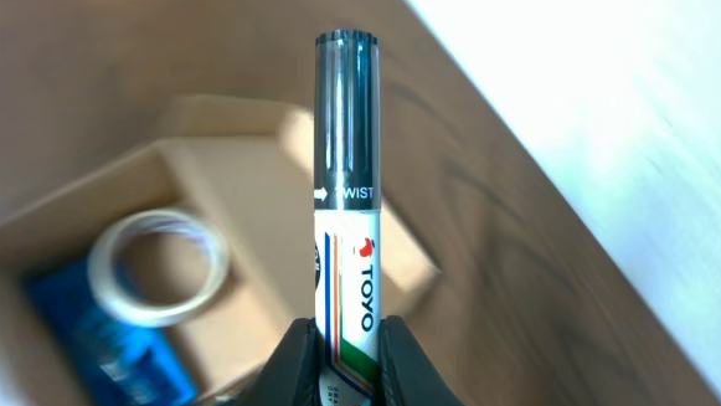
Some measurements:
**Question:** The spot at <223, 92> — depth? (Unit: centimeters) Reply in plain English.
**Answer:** The range from the camera to the spot at <223, 92> is 41.3 cm.

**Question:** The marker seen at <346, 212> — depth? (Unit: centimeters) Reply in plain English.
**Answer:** The range from the camera to the marker seen at <346, 212> is 8.5 cm.

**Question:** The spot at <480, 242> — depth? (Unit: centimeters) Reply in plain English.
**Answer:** The range from the camera to the spot at <480, 242> is 41.3 cm.

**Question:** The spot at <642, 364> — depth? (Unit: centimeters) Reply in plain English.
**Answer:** The range from the camera to the spot at <642, 364> is 40.3 cm.

